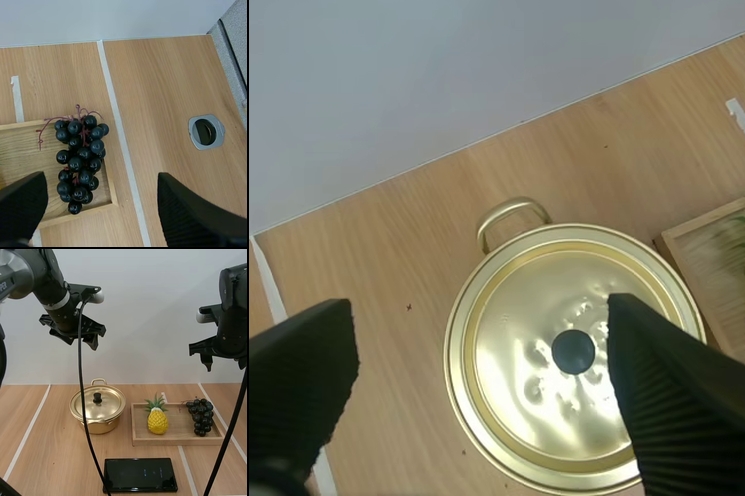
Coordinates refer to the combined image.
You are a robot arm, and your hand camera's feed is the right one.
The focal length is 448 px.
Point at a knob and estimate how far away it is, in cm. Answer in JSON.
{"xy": [573, 351], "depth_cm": 28.4}
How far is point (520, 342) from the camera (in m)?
0.29
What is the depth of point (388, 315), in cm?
37.5
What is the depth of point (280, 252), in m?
0.39
